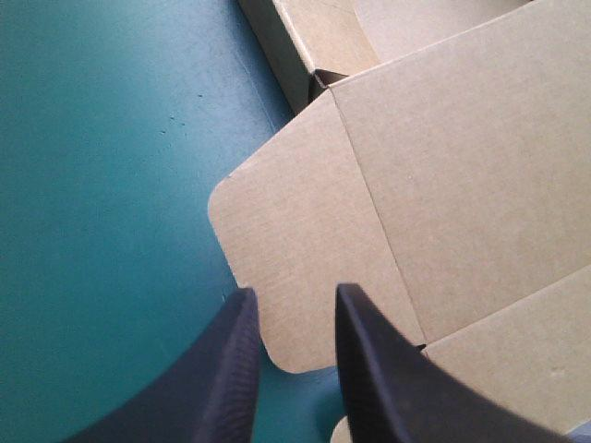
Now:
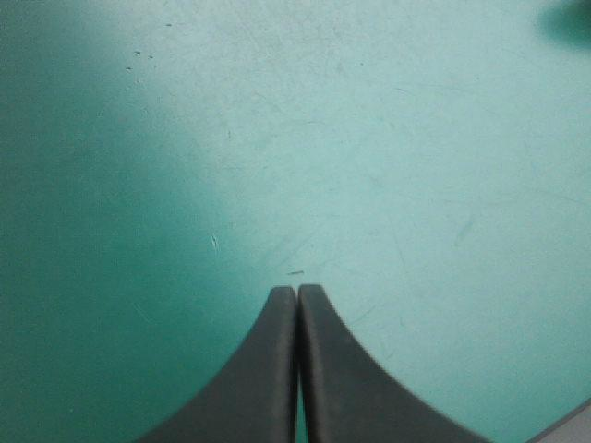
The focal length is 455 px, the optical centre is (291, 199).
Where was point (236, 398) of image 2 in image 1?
on the gripper
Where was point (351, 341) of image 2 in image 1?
on the gripper
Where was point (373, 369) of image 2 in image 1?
on the gripper
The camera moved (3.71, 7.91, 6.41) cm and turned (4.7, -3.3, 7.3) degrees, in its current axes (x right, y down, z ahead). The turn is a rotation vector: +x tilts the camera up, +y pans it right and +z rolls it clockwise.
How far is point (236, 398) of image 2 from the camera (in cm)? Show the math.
In image 1: it moves with the camera, so can't triangulate
Estimated depth ≈ 7.0 cm
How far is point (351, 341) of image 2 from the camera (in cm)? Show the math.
In image 1: it moves with the camera, so can't triangulate
Estimated depth ≈ 8.7 cm
